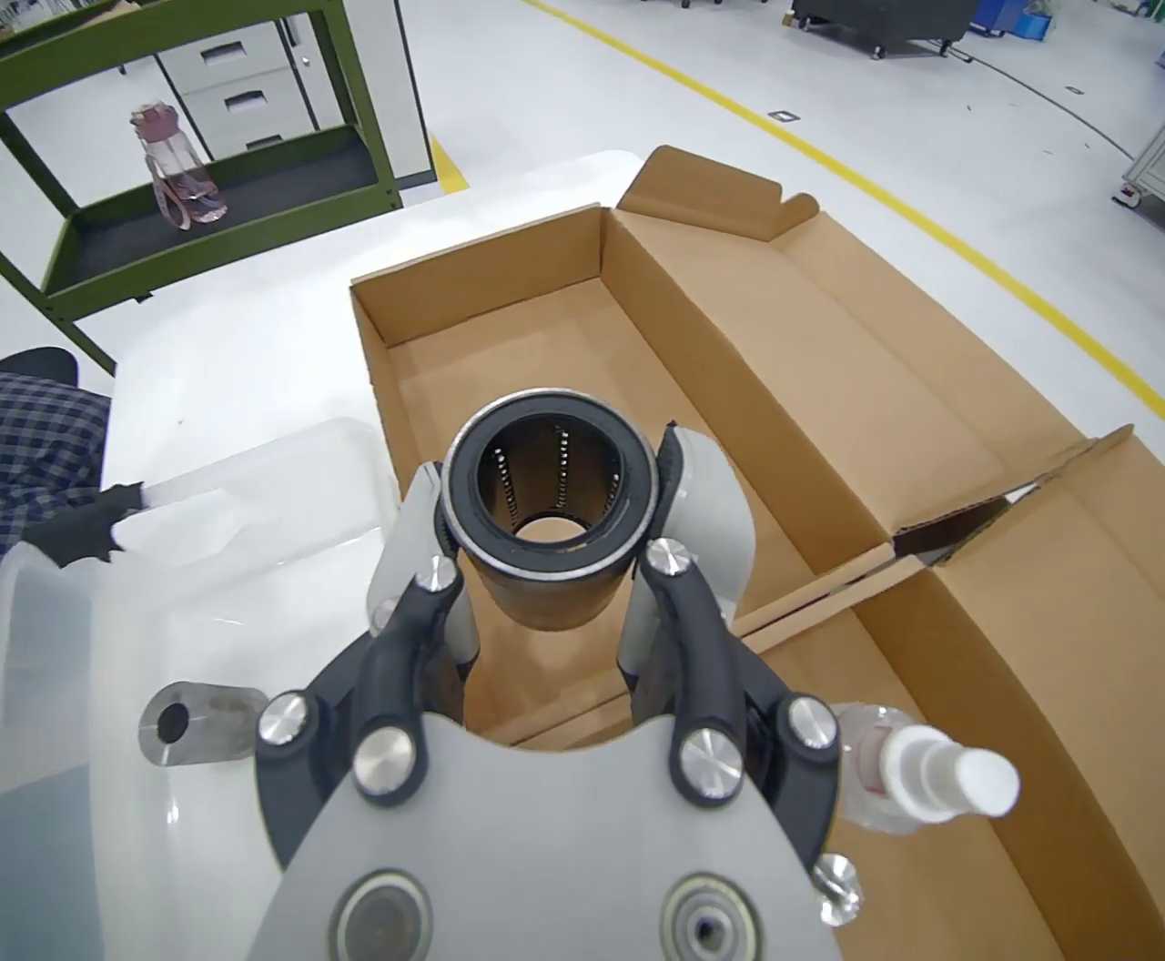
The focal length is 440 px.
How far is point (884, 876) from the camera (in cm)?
18.6
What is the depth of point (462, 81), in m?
2.25
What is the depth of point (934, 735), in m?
0.12
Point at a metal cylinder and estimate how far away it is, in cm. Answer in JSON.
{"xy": [197, 724], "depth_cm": 19.8}
